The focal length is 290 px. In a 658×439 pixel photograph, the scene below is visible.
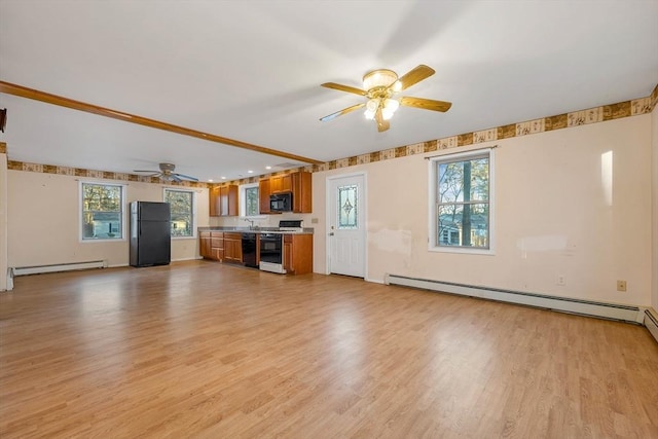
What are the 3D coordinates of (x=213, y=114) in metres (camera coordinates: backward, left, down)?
(-3.41, 1.37, -1.24)

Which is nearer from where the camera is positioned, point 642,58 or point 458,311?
point 642,58

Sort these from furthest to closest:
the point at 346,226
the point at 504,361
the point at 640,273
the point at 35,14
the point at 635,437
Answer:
the point at 346,226 → the point at 640,273 → the point at 504,361 → the point at 35,14 → the point at 635,437

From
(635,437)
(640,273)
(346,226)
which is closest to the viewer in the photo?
(635,437)

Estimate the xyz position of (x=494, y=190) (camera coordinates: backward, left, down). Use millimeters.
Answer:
(-3982, -2281, -398)

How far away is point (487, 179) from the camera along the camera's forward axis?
4.14 m

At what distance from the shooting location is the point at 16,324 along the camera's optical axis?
304 centimetres

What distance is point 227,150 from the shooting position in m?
5.08

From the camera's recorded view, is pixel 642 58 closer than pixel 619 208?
Yes

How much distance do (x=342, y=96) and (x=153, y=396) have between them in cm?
286

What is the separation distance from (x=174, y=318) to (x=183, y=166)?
4.11 meters

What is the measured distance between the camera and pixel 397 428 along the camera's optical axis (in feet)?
5.01

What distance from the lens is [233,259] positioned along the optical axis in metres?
7.53

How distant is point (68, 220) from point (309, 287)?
586 cm

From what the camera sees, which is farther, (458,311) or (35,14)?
(458,311)

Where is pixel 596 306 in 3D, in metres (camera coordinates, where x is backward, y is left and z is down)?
(-3.19, -2.97, 0.97)

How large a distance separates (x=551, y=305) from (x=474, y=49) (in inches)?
122

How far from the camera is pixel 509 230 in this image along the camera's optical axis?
3.85 metres

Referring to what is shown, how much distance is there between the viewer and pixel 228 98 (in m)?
2.96

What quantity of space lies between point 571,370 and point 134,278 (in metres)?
6.58

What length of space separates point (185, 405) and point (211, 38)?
7.83 ft

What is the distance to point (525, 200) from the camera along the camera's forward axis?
147 inches

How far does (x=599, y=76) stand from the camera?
2.57 metres
